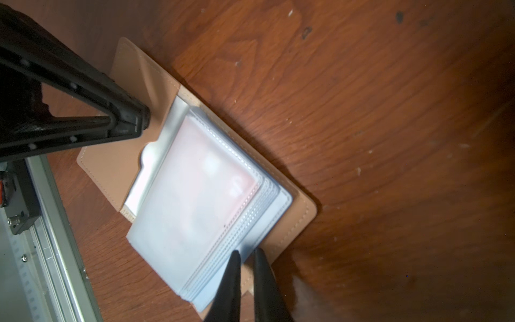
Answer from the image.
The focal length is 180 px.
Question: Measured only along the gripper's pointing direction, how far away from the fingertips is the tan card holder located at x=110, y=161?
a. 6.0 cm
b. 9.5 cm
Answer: a

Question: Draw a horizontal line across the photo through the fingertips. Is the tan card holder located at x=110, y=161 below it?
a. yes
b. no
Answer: b

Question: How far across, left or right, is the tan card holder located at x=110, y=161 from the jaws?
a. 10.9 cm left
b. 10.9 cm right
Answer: a

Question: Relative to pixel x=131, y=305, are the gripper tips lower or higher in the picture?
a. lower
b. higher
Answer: b

